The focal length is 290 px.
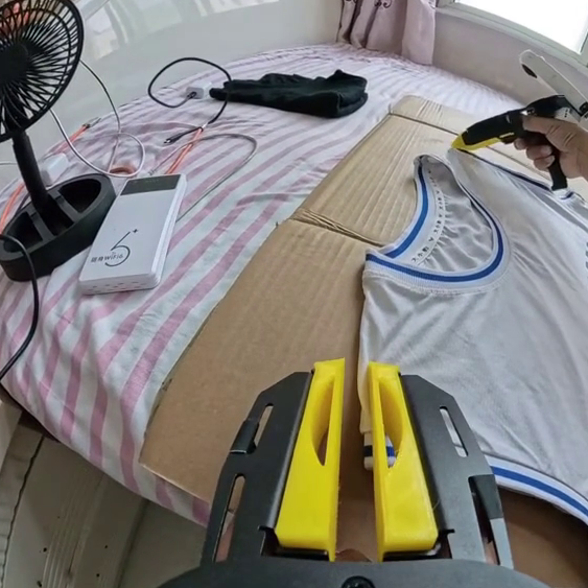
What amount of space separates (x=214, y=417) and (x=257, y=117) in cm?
72.1

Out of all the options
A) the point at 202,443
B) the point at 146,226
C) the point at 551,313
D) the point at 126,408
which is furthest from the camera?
the point at 146,226

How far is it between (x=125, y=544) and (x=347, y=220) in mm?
1094

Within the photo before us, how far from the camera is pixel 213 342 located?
27.6 centimetres

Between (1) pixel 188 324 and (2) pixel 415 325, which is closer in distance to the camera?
(2) pixel 415 325

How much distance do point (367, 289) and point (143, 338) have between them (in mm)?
240

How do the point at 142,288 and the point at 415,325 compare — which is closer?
the point at 415,325

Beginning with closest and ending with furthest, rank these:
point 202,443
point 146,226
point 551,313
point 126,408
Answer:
point 202,443, point 126,408, point 551,313, point 146,226

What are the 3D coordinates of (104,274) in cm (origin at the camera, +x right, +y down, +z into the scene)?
(-23.5, -3.5, 33.5)

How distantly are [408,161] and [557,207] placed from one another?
367 mm

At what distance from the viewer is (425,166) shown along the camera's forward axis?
1.627 ft

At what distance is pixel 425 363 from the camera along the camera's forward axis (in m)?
0.241

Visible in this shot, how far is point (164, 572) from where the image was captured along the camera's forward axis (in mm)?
626

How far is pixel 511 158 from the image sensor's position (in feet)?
2.148

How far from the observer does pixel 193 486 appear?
192 millimetres

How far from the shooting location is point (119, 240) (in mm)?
371

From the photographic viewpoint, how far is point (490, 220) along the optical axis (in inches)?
16.16

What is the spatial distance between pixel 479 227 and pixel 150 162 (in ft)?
2.031

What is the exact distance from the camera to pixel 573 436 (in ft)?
0.618

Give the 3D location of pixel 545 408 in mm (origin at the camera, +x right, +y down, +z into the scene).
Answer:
(258, 106, 212)

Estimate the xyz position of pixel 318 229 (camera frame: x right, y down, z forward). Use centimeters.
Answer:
(2.9, -8.3, 37.6)

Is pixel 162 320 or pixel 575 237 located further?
pixel 575 237

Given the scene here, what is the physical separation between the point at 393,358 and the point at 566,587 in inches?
12.01
